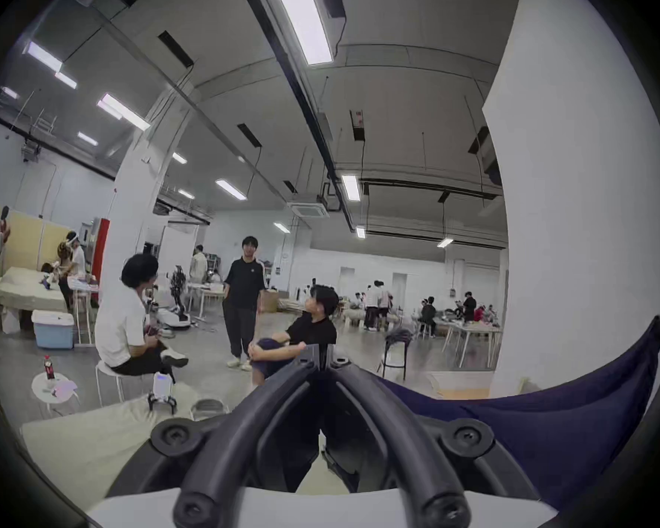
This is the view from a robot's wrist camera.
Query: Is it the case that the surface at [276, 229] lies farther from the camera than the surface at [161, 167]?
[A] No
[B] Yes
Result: B
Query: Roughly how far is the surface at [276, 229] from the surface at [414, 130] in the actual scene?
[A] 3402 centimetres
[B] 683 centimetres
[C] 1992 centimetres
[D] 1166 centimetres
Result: B
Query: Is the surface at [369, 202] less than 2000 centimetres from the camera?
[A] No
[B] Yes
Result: B
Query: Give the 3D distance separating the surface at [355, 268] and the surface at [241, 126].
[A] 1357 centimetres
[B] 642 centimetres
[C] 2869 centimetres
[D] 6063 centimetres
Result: B
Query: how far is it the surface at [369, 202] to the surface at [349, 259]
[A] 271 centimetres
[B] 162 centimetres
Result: A
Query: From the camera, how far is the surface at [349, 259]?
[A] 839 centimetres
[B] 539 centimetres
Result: A
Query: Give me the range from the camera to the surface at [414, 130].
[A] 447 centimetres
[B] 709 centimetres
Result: A
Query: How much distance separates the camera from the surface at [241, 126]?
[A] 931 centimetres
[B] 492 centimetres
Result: B
